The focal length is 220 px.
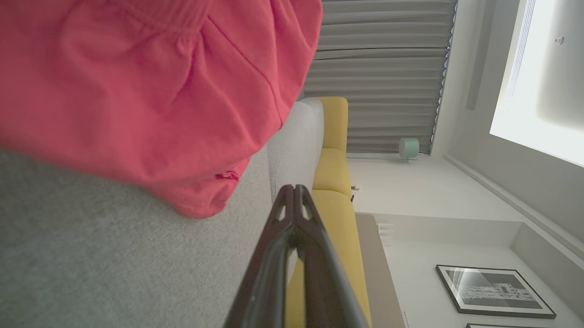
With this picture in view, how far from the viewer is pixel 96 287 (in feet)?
0.38

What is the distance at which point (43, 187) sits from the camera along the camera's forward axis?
9.3 centimetres

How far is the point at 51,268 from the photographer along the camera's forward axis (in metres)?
0.10

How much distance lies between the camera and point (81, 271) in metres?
0.11

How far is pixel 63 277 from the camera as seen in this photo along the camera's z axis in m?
0.10

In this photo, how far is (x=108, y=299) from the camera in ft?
0.41

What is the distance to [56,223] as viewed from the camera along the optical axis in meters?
0.10
